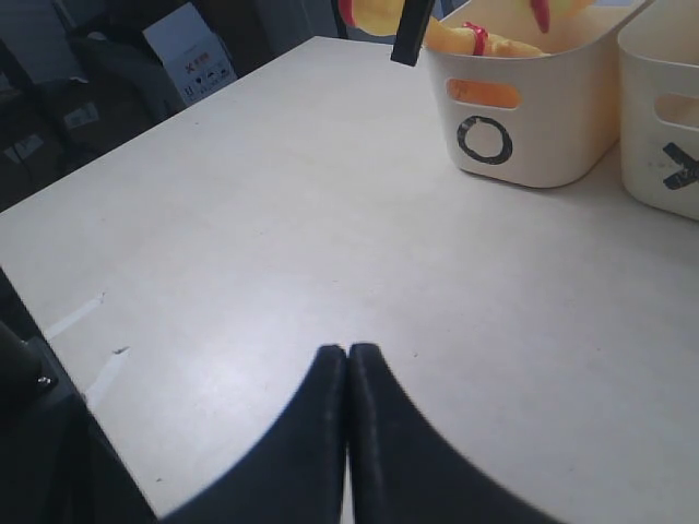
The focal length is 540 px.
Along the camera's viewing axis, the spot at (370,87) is 857 millimetres out.
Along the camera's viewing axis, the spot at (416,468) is 70 millimetres out.
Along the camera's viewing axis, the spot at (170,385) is 473 millimetres out.
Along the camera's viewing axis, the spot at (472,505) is 61 millimetres out.
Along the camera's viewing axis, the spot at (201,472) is 399 millimetres out.
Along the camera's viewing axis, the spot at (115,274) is 635 millimetres out.
